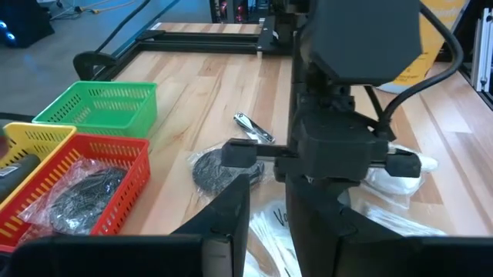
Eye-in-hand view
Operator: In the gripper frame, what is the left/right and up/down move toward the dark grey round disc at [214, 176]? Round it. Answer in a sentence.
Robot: It's 6 centimetres left and 10 centimetres down in the gripper's frame.
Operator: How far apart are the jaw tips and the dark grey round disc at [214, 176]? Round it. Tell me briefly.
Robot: Estimated at 23 centimetres.
